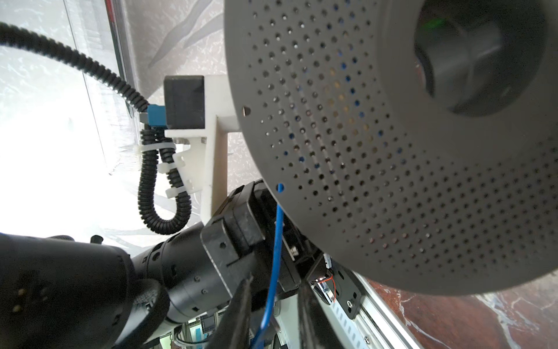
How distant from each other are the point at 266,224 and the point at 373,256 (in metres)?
0.057

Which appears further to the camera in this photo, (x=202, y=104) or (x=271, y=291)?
(x=202, y=104)

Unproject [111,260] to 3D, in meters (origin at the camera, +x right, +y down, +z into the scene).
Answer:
(-0.088, 0.043, 0.108)

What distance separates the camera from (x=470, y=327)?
7.24 inches

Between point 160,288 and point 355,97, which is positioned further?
point 160,288

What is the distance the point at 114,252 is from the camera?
0.115 m

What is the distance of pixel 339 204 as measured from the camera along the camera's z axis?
0.253 feet

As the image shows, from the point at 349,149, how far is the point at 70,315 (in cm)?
13.1

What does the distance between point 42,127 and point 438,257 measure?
2.137ft

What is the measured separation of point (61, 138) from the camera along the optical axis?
42.8 cm

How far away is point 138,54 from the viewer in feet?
1.373

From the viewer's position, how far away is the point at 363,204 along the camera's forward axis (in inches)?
3.06

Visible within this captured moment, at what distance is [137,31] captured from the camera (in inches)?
15.83

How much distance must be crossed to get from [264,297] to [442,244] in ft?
0.277

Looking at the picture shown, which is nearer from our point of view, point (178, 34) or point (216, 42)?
point (178, 34)

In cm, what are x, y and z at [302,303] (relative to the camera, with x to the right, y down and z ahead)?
(1.2, 4.6, 7.6)

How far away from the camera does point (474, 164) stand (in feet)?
0.258
